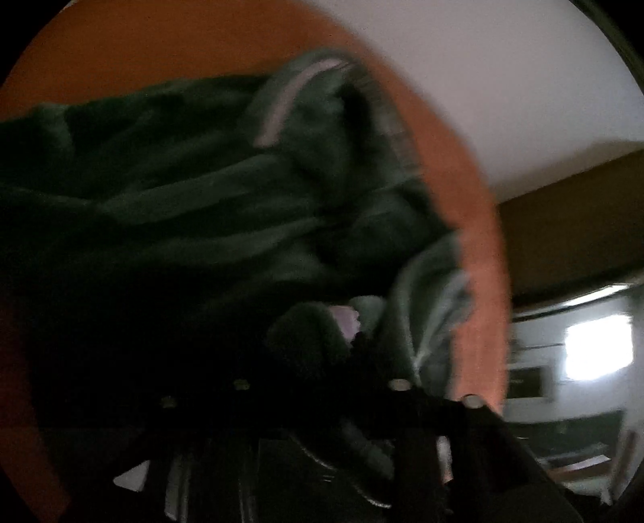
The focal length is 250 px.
Q: Can you tell how far pixel column 143, row 97 is from the camera, in centimeters? Reply in plain English.
A: Approximately 12.7cm.
Q: Can you tell how far pixel column 260, row 131 is from the camera, in centimeters? Reply in plain English.
A: Approximately 20.2cm.
Q: Can you tell how far pixel column 366, row 147 is from the camera, in centimeters? Reply in plain English.
A: Approximately 29.8cm.
Q: Can you tell how far the sheet seen at column 479, row 249 is from the camera, in centimeters? Reply in plain English.
A: Approximately 56.7cm.
